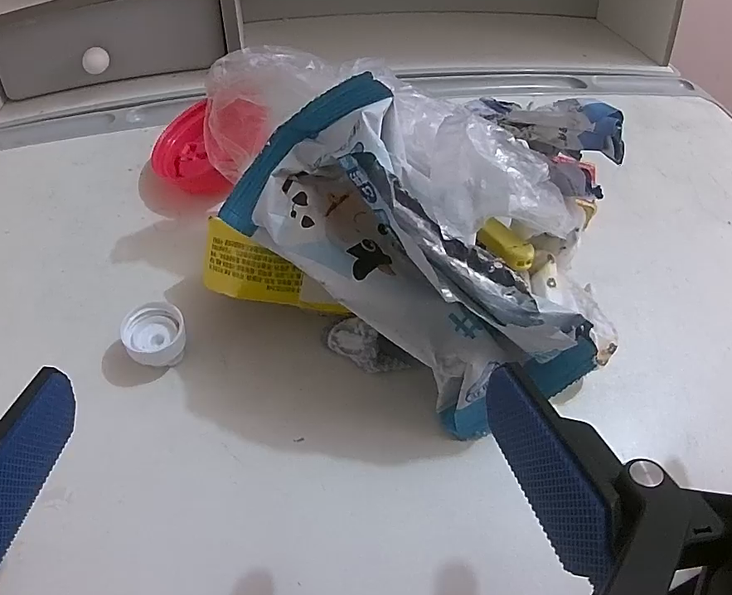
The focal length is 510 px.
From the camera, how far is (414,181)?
0.552 feet

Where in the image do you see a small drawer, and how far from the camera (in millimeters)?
[106, 42], 361 millimeters

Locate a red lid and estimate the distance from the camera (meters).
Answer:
(182, 162), 0.309 meters

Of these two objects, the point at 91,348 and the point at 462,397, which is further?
the point at 91,348

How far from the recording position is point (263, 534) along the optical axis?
181mm

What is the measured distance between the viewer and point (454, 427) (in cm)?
20.9

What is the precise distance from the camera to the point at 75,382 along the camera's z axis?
0.702 ft

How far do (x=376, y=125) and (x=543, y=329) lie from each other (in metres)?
0.095

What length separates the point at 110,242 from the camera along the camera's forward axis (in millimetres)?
274

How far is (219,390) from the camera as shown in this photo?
0.220 meters

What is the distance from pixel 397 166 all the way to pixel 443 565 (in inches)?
5.87

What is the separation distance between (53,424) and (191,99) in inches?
14.03

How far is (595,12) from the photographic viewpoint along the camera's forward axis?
556 millimetres

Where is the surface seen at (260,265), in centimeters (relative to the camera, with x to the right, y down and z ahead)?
(-4.5, -1.4, 21.7)

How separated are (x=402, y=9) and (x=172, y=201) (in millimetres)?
385

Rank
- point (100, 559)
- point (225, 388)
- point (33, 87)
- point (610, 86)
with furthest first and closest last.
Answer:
point (610, 86) > point (33, 87) > point (225, 388) > point (100, 559)

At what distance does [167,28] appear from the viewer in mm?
367

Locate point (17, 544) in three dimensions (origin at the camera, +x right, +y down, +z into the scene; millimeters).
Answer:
(-138, 112, 160)

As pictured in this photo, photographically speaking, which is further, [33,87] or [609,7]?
[609,7]

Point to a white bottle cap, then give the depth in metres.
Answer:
(153, 334), 0.222 metres
